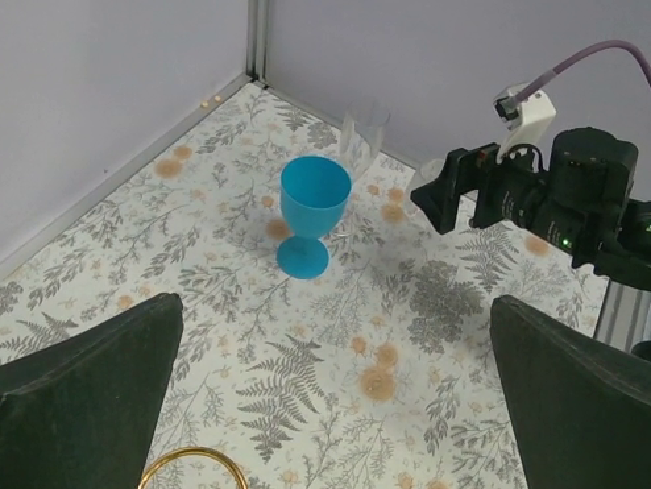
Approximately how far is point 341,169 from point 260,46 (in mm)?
443

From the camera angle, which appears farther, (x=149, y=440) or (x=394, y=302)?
(x=394, y=302)

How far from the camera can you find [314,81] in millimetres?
946

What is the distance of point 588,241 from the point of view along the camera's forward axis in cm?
47.7

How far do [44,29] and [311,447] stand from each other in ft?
1.822

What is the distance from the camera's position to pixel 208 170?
0.815 meters

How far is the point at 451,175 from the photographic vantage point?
1.755 ft

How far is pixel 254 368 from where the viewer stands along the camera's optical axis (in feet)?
2.096

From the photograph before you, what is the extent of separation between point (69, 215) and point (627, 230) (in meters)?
0.696

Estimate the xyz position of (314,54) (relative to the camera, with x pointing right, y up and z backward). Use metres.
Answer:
(-0.019, 0.337, -0.907)

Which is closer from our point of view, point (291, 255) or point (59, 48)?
point (59, 48)

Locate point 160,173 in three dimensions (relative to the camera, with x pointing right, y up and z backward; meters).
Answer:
(-0.254, 0.110, -0.799)

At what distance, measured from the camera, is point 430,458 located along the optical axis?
60.3 centimetres

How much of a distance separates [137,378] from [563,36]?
726 mm

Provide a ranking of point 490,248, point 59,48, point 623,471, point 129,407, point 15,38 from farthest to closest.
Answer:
point 490,248, point 59,48, point 15,38, point 129,407, point 623,471

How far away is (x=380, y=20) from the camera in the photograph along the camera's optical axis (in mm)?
797

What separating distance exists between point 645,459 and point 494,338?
0.073 m

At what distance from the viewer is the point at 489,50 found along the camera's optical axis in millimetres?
735

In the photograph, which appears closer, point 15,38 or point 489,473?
point 15,38

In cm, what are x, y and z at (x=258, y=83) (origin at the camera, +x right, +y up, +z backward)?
(-12.6, 30.6, -97.6)

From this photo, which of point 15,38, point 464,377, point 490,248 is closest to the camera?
point 15,38

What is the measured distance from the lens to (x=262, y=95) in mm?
935
